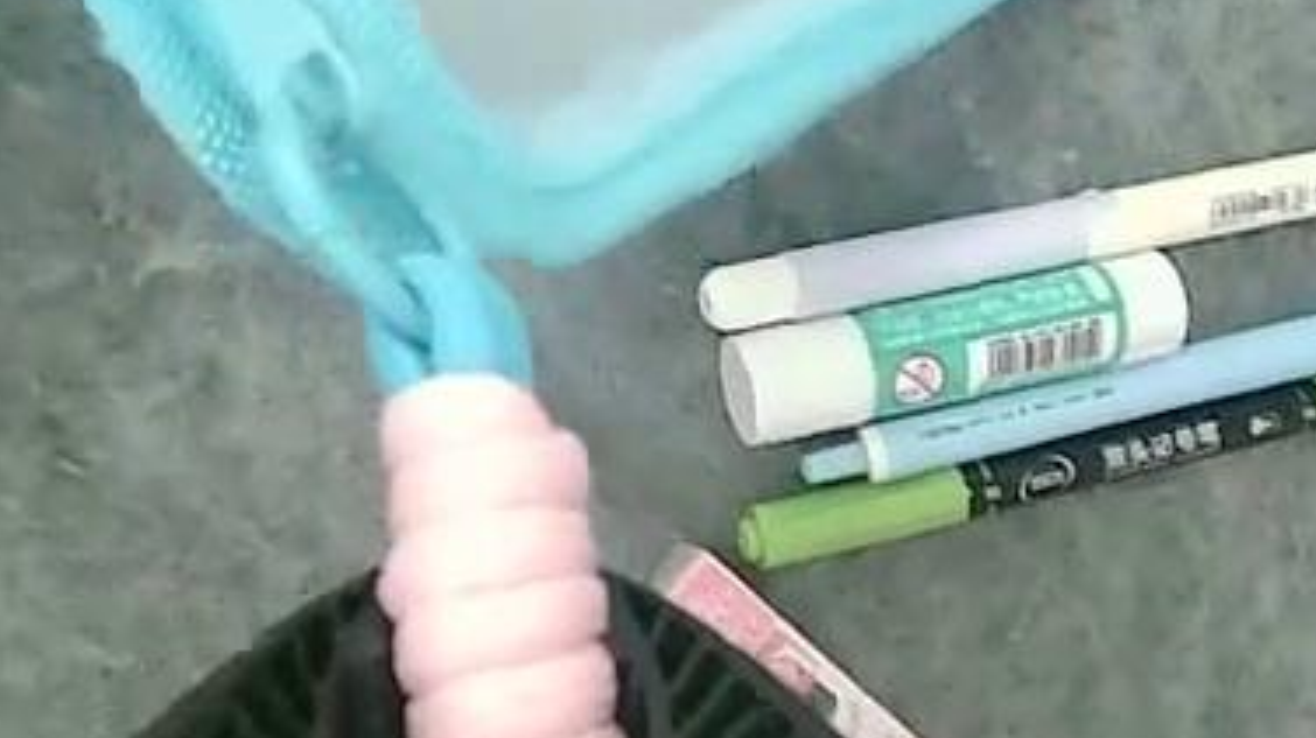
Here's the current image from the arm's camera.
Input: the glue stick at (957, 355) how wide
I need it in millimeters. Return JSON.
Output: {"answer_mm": 19}
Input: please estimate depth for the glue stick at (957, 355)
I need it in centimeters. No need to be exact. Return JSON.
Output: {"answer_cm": 27}
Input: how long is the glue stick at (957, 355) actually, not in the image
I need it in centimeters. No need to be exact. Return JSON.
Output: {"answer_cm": 9}
